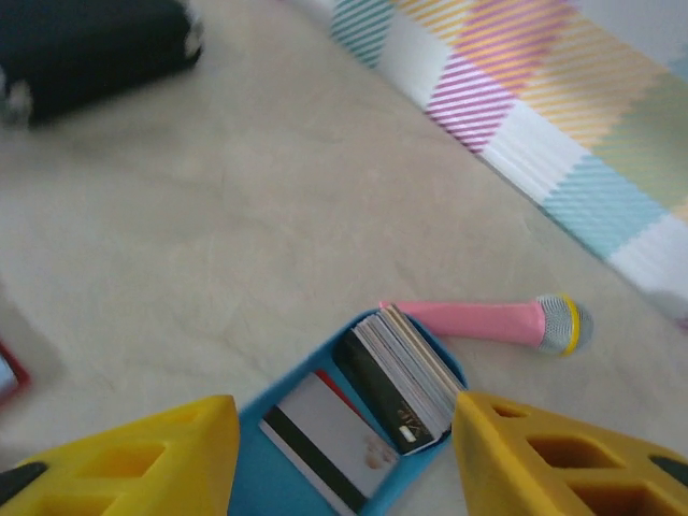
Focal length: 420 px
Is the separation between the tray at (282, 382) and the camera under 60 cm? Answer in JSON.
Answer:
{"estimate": true}
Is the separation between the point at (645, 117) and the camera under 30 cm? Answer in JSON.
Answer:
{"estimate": false}
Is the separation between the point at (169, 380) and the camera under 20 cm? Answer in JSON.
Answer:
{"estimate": false}
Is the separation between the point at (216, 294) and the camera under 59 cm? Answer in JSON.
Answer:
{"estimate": true}
